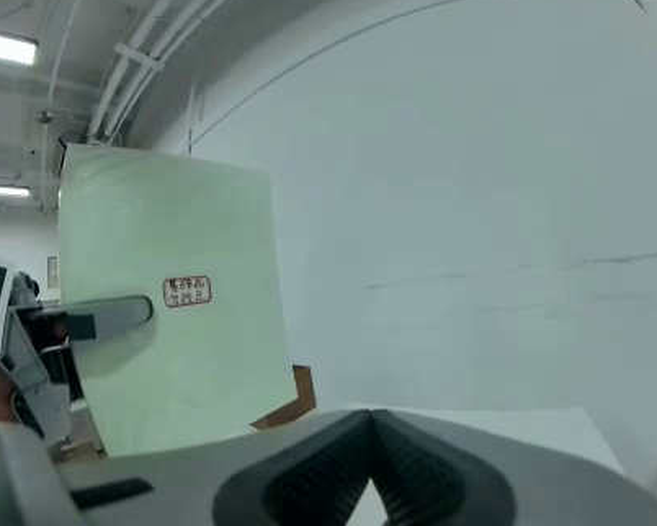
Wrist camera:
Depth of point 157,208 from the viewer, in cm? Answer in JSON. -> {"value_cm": 24.7}
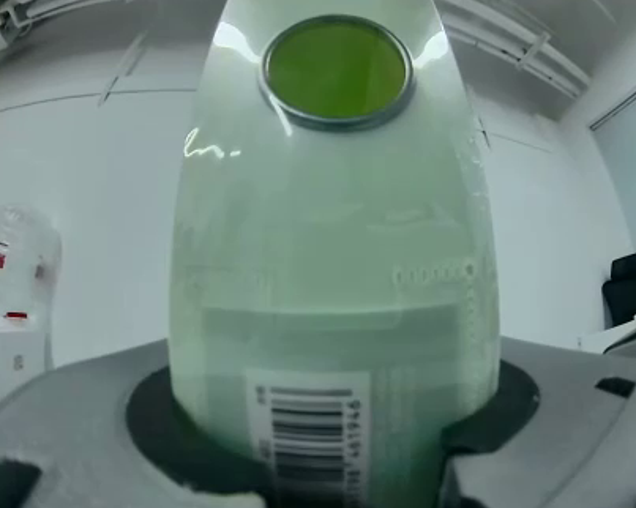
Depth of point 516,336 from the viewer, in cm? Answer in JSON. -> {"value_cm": 103.5}
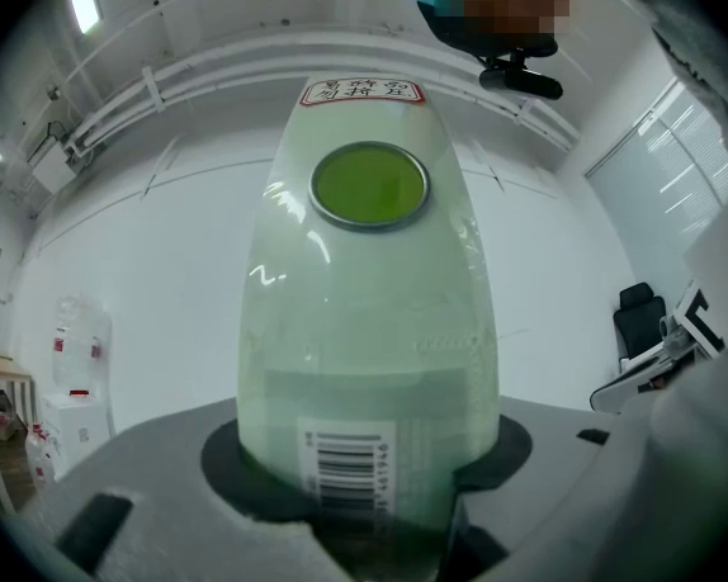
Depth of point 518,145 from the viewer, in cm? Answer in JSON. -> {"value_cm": 152.3}
